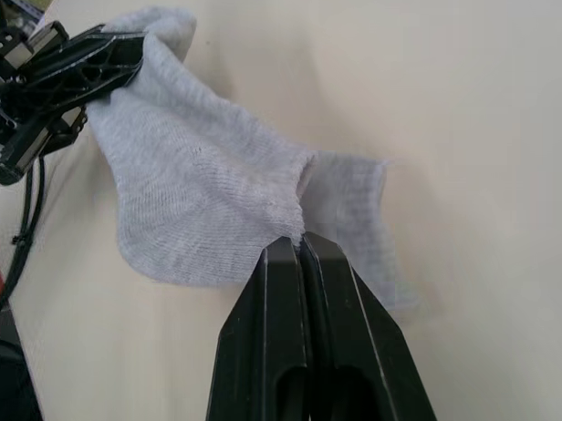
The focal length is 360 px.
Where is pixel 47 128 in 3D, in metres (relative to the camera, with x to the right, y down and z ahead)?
(-0.130, -0.046, 0.195)

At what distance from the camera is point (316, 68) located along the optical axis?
205 mm

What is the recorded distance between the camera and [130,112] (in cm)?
17.0

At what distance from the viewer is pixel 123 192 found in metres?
0.152

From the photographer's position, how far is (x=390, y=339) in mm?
61

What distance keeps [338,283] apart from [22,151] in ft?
0.614

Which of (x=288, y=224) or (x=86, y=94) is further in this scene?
(x=86, y=94)

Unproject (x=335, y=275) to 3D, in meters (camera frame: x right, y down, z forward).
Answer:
(0.011, 0.013, 0.071)

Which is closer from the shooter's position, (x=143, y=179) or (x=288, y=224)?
(x=288, y=224)

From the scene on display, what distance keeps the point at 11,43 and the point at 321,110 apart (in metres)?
0.160

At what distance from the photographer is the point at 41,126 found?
19.0 centimetres

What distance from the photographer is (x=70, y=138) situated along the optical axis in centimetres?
21.9

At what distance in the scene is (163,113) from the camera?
16.0cm

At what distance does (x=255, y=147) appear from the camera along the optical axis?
0.441ft

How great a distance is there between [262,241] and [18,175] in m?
0.146

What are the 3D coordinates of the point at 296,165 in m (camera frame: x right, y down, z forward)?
(0.005, -0.015, 0.118)

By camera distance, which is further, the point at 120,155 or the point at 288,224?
the point at 120,155

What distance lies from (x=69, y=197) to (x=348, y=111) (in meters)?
0.278

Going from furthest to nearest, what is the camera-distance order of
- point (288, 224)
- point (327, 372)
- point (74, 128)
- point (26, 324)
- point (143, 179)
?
point (26, 324), point (74, 128), point (143, 179), point (288, 224), point (327, 372)

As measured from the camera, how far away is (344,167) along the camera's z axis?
0.134 meters

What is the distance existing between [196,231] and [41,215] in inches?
11.95

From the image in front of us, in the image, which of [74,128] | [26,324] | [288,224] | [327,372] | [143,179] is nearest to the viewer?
[327,372]

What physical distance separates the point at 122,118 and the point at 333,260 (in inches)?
5.64
